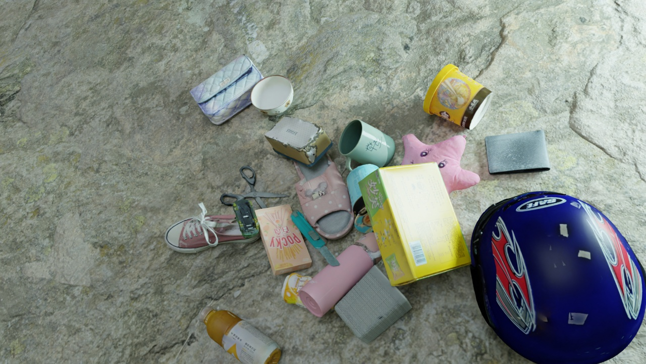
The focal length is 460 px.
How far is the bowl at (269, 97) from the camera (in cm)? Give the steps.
Edge pixels: (250, 95), (293, 95)
True size ≈ 11.2 cm
Size in the image = 293 - 250 = 43 px
Depth = focal length * true size / size in the image = 460 * 11.2 / 43 = 119.8 cm
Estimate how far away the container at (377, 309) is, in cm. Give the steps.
Edge pixels: (351, 331), (397, 288)
True size ≈ 11.9 cm
Size in the image = sqrt((397 - 351)^2 + (331 - 288)^2) = 63 px
Depth = focal length * true size / size in the image = 460 * 11.9 / 63 = 86.9 cm
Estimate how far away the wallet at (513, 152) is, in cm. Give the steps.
Edge pixels: (487, 157), (547, 150)
True size ≈ 12.8 cm
Size in the image = sqrt((547 - 487)^2 + (157 - 150)^2) = 60 px
Depth = focal length * true size / size in the image = 460 * 12.8 / 60 = 98.1 cm
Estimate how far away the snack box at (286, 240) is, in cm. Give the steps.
Edge pixels: (272, 207), (294, 271)
True size ≈ 14.9 cm
Size in the image = sqrt((294 - 272)^2 + (271 - 207)^2) = 68 px
Depth = focal length * true size / size in the image = 460 * 14.9 / 68 = 100.8 cm
